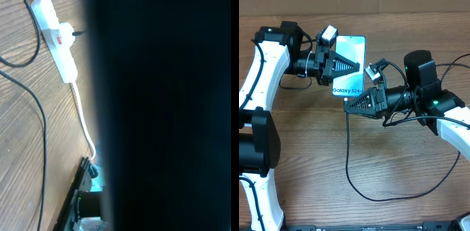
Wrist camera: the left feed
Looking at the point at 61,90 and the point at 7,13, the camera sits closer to the point at 7,13.
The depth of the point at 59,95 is 578mm.
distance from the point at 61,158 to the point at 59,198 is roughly 95mm
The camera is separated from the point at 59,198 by 533mm.
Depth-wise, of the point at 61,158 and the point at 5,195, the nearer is the point at 5,195.
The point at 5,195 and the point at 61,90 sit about 299mm from each other.
